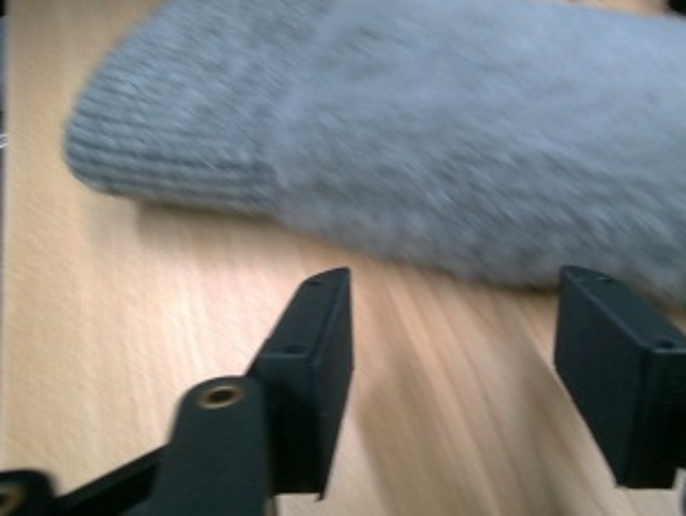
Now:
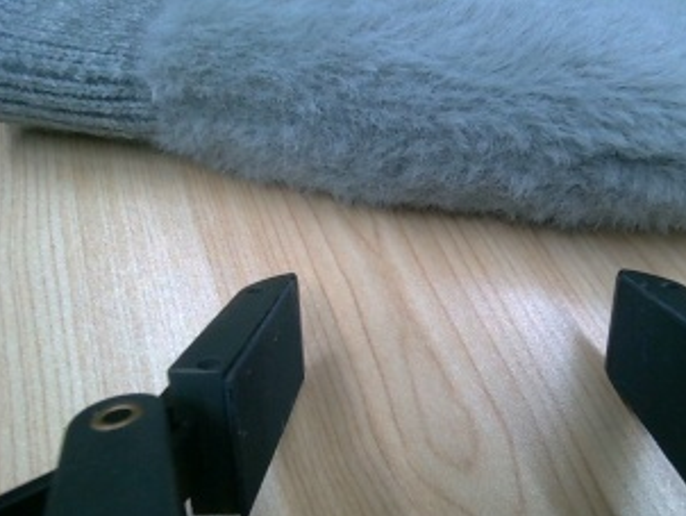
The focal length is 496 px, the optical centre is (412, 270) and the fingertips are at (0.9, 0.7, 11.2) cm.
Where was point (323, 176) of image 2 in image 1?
[446, 257]
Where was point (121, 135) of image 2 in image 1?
[244, 213]
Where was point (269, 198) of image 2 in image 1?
[386, 274]
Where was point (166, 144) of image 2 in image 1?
[289, 223]
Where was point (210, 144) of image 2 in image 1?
[334, 226]
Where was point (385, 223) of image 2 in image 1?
[506, 303]
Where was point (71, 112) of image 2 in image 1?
[202, 195]
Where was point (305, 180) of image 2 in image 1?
[426, 259]
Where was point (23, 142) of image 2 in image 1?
[148, 214]
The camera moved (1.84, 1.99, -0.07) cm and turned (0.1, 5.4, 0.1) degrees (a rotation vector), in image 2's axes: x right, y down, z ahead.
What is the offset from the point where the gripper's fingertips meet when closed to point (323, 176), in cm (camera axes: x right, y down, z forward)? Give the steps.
In image 1: (446, 257)
Lens distortion: small
Corrected for the turn = (446, 257) rotated by (-0.1, -5.4, -0.1) degrees = (399, 258)
Disparity in y = 258 - 176 = 82 px
Pixels from centre = 258 - 270 = -12 px
Depth = (focal length · move down - pixels from centre · move ahead) / disparity = (496 · 1.99 - (-12) · (-0.07)) / 82 = (987.04 - 0.84) / 82 = 986.2 / 82 = 12.0 cm
Right of the camera = (x - centre x) · depth / focal length = (323 - 412) · 12.0 / 496 = -2.2 cm
Down from the camera = (y - centre y) · depth / focal length = (176 - 270) · 12.0 / 496 = -2.3 cm
Offset = (right, down, depth) - fingertips = (-2.2, -2.3, 12.0) - (0.9, 0.7, 11.2) = (-3.1, -3.0, 0.8) cm
Between the fingers? no
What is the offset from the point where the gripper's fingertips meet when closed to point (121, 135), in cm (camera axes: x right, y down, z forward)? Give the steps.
In image 1: (244, 213)
Lens distortion: small
Corrected for the turn = (244, 213) rotated by (-0.1, -5.4, -0.1) degrees = (190, 212)
Disparity in y = 212 - 135 = 77 px
Pixels from centre = 212 - 270 = -58 px
Depth = (focal length · move down - pixels from centre · move ahead) / disparity = (496 · 1.99 - (-58) · (-0.07)) / 77 = (987.04 - 4.06) / 77 = 982.98 / 77 = 12.8 cm
Right of the camera = (x - centre x) · depth / focal length = (121 - 412) · 12.8 / 496 = -7.5 cm
Down from the camera = (y - centre y) · depth / focal length = (135 - 270) · 12.8 / 496 = -3.5 cm
Offset = (right, down, depth) - fingertips = (-7.5, -3.5, 12.8) - (0.9, 0.7, 11.2) = (-8.4, -4.2, 1.6) cm
Between the fingers? no
